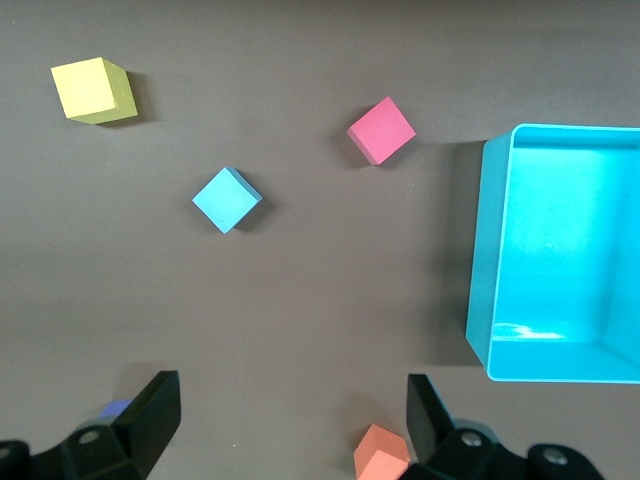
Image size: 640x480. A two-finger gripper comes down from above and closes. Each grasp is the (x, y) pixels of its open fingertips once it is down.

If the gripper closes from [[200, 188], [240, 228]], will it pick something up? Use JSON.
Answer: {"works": true}

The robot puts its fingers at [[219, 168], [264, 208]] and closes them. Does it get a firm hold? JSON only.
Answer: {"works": true}

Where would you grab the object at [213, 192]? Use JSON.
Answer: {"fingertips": [[231, 165], [234, 232]]}

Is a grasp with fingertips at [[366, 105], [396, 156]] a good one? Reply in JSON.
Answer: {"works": true}

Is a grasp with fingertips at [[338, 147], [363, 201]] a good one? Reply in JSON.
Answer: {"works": false, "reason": "misses"}

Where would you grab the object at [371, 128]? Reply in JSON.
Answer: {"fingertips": [[360, 108], [396, 159]]}

